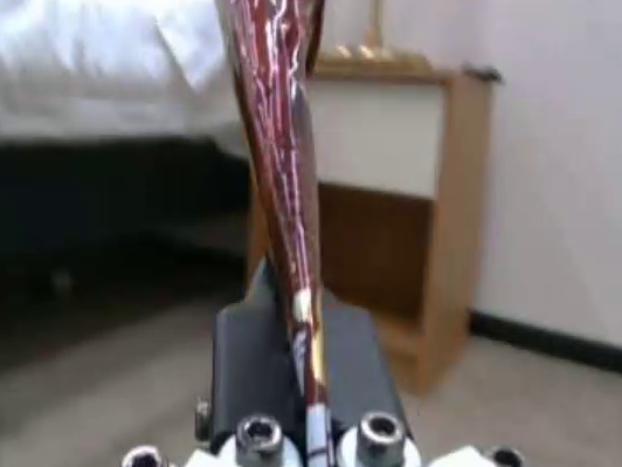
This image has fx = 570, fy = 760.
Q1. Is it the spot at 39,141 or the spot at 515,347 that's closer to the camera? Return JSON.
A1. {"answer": "spot at 39,141"}

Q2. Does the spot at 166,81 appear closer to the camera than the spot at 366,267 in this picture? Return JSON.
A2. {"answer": true}

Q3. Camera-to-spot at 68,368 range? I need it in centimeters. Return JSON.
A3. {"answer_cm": 100.1}

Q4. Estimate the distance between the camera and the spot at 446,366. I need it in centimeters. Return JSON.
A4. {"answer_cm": 119.1}

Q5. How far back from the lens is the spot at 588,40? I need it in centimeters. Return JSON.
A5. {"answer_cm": 128.0}

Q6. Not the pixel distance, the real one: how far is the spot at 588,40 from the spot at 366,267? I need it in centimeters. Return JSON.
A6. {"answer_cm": 57.6}

